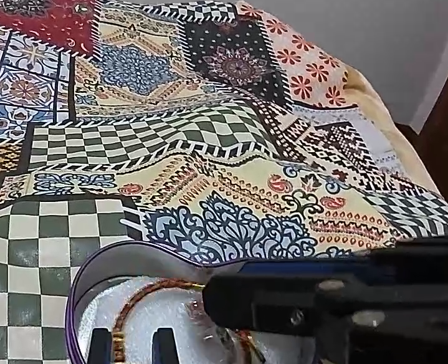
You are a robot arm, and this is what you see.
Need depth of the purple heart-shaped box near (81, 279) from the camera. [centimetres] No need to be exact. 13 centimetres
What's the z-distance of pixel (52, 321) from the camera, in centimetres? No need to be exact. 14 centimetres
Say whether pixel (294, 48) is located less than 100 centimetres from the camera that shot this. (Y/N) Y
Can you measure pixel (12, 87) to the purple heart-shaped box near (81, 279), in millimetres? 297 millimetres
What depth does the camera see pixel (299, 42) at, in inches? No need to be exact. 25 inches
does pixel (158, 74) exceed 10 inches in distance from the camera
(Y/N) Y
